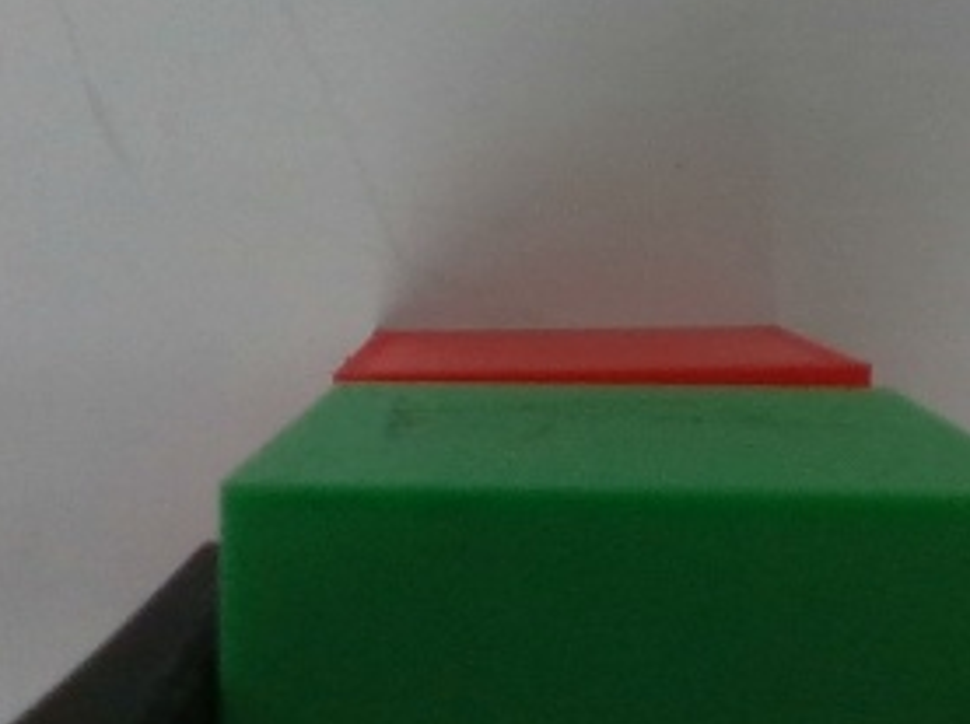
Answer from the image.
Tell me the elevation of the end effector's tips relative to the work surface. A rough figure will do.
approx. 7 centimeters
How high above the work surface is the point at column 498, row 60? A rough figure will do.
approx. 0 centimeters
